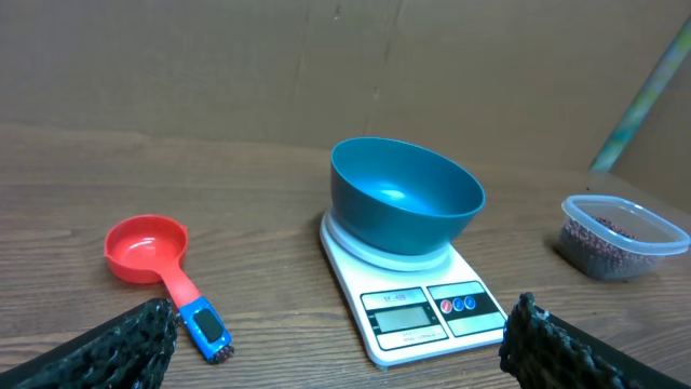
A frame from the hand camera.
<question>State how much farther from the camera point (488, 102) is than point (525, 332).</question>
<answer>About 61.8 cm</answer>
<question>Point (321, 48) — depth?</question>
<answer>About 55.8 cm</answer>
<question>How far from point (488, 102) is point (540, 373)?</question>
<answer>About 71.0 cm</answer>
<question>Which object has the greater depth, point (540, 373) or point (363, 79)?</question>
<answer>Point (363, 79)</answer>
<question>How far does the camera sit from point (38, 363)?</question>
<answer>About 6.0 cm</answer>
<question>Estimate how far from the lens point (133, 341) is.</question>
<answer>About 7.8 cm</answer>
